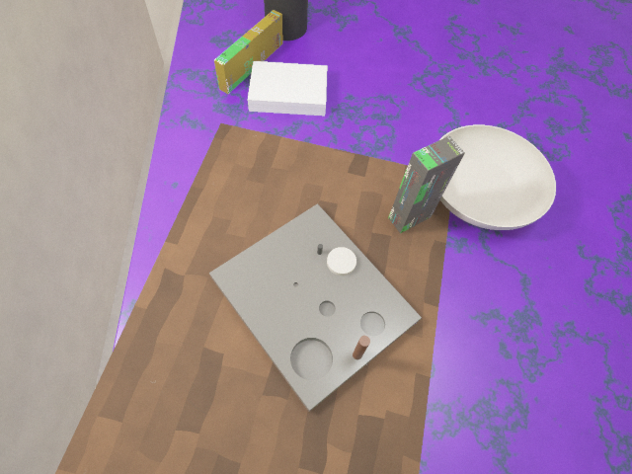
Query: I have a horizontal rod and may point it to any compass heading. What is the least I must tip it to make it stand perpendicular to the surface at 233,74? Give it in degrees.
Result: 0°
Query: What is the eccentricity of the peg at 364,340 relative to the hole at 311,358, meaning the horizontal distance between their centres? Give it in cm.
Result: 5.3 centimetres
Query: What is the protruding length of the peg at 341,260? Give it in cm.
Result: 0.7 centimetres
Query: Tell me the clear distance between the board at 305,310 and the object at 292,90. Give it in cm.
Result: 17.3 centimetres
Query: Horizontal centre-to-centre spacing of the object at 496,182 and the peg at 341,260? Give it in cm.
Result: 24.5 centimetres
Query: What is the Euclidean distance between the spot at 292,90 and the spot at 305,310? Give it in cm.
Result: 35.4 centimetres
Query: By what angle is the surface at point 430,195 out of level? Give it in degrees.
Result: 90°
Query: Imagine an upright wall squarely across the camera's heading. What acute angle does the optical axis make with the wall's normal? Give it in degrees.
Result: 61°
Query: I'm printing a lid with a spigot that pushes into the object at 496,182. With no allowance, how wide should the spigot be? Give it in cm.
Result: 16.9 centimetres
